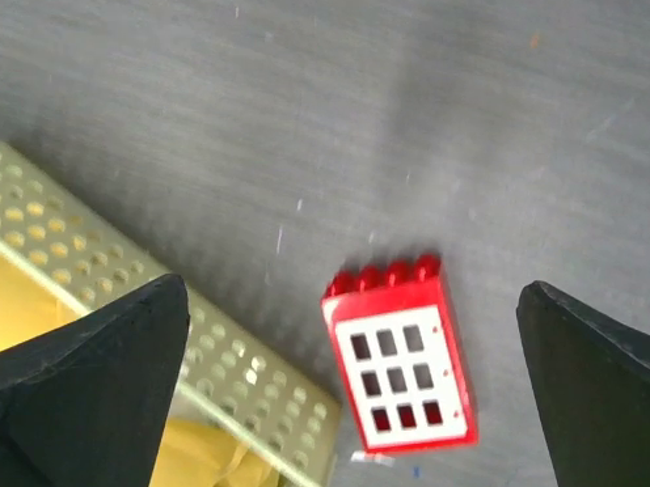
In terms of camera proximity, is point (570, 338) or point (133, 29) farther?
point (133, 29)

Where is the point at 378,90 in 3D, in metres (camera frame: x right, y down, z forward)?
(0.028, -0.080, 0.292)

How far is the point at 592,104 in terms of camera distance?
0.878ft

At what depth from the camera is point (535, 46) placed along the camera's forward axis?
26.7cm

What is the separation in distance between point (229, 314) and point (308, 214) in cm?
8.3

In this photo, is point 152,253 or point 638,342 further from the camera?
point 152,253

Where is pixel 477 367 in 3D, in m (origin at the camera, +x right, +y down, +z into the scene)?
(0.088, 0.071, 0.323)

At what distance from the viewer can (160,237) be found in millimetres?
349

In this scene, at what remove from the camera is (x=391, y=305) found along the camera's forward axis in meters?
0.290

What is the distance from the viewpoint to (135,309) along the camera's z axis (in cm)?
12.1

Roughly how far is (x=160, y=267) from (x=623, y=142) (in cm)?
26.5

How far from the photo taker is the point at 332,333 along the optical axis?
0.994 feet

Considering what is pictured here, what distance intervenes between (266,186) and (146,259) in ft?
0.280

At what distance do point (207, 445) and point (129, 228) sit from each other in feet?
0.451

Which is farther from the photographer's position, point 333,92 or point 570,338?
point 333,92

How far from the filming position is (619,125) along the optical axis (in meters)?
0.267

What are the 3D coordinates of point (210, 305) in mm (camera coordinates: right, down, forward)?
(-68, 37, 346)

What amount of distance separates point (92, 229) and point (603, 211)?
0.919 ft

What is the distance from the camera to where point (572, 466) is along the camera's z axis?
0.363 feet

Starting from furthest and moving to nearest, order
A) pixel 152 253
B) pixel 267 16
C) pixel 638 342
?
pixel 152 253
pixel 267 16
pixel 638 342

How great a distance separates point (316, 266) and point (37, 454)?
0.248m

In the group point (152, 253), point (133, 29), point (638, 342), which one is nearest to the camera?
point (638, 342)

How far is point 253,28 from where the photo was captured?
0.298 metres
